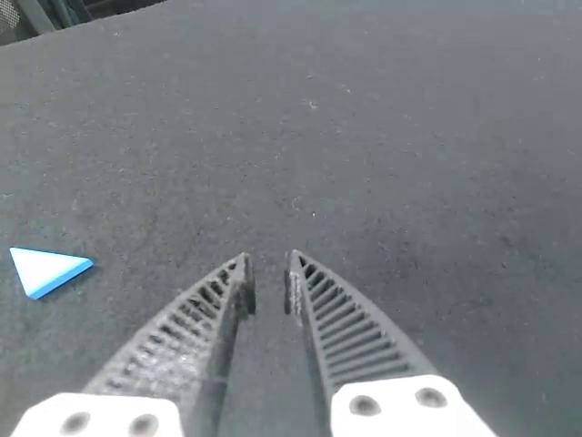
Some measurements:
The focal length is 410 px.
[request] More than 100 millimeters between the camera and the blue triangle at (50, 269)? True or false?
[reply] true
[request] Find the distance between pixel (195, 227) and the camera.
[reply] Approximately 235 millimeters.
[request] Work out how far pixel (394, 401) is from the camera's viewpoint.
[reply] It's about 76 millimeters away.
[request] How much distance separates the camera from pixel (309, 134)?
[reply] Depth: 264 millimeters.
